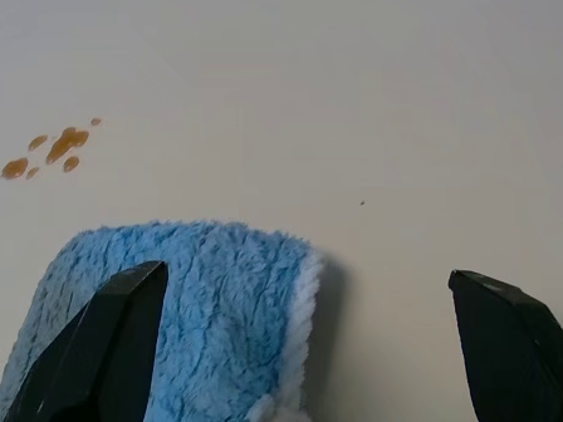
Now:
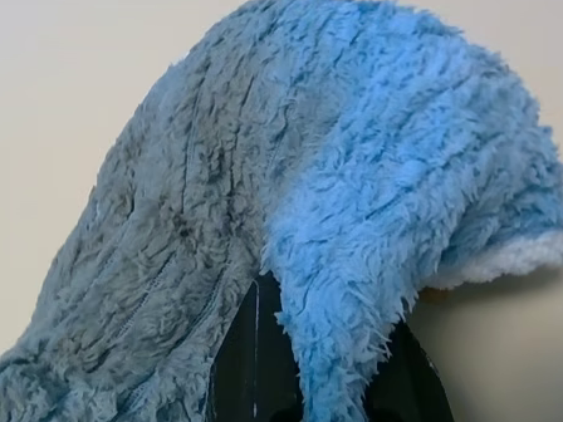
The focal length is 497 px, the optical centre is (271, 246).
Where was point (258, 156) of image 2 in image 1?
hidden
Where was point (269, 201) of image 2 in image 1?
hidden
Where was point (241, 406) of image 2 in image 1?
on the gripper
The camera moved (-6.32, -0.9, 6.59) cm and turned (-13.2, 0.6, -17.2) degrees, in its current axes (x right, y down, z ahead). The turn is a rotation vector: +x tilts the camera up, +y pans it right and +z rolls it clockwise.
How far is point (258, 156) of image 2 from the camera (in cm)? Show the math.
Same point in image 1: hidden, so can't triangulate
Depth ≈ 10.1 cm
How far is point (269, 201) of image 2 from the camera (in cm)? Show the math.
Same point in image 1: hidden, so can't triangulate
Depth ≈ 9.9 cm
